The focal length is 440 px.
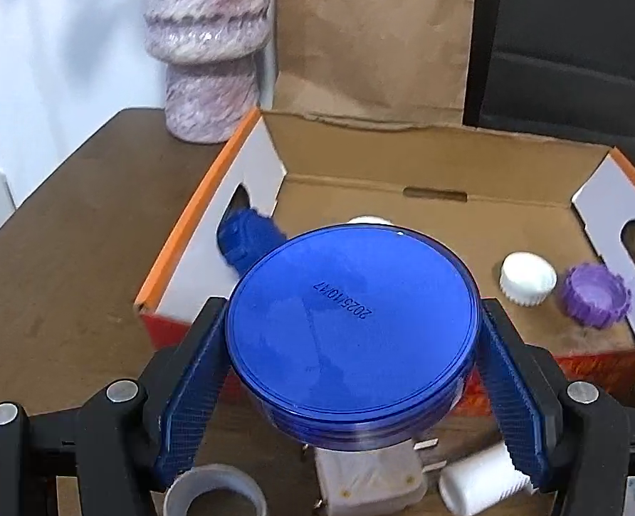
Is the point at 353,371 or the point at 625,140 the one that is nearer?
the point at 353,371

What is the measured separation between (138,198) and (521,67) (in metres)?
0.367

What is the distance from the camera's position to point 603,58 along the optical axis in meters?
0.316

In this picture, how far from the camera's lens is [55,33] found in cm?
47.7

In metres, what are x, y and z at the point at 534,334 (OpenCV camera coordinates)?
(0.139, 0.054, 0.260)

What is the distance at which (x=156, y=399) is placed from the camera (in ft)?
0.256

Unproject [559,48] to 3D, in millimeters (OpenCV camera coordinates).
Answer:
(220, -184, 321)

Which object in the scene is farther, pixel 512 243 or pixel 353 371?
pixel 512 243

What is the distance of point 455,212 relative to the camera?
35.8 centimetres

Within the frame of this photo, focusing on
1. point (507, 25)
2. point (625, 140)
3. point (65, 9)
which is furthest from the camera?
point (65, 9)

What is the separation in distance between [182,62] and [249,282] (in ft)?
1.079

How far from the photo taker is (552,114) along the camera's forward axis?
0.362m

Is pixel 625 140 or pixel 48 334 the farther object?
pixel 625 140

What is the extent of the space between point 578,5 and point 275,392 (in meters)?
0.399

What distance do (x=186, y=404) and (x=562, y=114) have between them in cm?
41.5

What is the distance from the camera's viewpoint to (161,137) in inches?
17.82

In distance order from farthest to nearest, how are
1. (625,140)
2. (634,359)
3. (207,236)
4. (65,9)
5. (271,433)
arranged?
1. (65,9)
2. (625,140)
3. (207,236)
4. (271,433)
5. (634,359)

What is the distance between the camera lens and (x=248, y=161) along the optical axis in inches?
12.43

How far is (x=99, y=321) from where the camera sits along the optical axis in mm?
264

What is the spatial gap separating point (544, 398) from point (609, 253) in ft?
0.971

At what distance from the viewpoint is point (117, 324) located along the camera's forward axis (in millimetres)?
263

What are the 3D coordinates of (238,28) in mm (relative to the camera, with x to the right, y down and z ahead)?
(-77, -208, 360)

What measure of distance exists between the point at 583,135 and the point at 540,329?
23.1 cm
